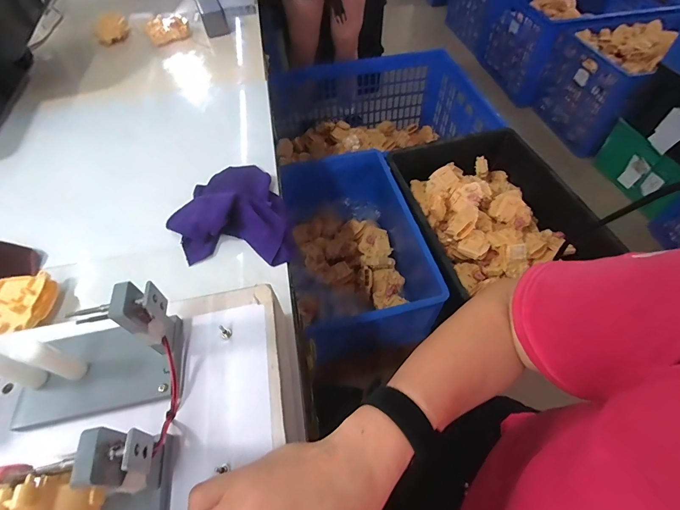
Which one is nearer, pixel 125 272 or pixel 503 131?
pixel 125 272

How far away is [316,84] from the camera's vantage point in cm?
160.9

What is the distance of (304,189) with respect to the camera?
1.058 m

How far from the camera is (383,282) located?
0.939 metres

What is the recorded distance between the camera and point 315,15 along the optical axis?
126.3 cm

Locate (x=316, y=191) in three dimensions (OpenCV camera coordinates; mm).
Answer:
(-74, -199, 1068)

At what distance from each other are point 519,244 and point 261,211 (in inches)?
27.51

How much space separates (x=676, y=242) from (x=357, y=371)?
1.322 metres

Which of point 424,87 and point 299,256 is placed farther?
point 424,87

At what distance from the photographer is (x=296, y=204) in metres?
1.069

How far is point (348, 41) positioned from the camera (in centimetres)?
144.2

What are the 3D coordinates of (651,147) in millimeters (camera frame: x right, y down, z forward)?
(1253, -432, 1370)

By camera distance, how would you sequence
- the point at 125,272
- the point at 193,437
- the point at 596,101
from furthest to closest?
the point at 596,101 > the point at 125,272 > the point at 193,437

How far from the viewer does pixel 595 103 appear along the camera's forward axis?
153.1cm

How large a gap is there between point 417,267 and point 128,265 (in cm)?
71.0

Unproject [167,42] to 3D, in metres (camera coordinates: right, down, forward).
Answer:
(-0.398, -0.490, 0.787)

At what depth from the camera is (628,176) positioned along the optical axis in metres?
1.479

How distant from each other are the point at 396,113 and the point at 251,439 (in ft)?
5.372

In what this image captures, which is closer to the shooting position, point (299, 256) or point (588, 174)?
point (299, 256)

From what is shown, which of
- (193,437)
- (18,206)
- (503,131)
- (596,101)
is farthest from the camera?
(596,101)

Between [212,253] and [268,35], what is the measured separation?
6.778ft

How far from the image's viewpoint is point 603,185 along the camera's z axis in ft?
5.364

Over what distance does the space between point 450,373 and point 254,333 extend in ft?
0.553
